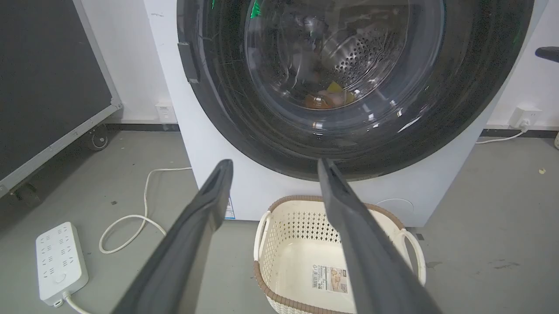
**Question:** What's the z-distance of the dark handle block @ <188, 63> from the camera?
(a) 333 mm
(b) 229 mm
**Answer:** a

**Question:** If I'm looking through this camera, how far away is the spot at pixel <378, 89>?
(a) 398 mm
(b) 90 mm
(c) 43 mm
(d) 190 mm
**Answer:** a

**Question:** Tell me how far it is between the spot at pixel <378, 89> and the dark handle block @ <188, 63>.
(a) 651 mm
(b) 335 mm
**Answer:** b

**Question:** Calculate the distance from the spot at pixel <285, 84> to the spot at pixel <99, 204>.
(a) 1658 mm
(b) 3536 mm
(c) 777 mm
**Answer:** c

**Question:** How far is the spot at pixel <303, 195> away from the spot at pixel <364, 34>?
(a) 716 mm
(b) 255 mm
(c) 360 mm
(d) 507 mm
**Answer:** c

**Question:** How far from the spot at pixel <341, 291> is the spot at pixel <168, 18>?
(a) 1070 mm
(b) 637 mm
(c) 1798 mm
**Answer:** b

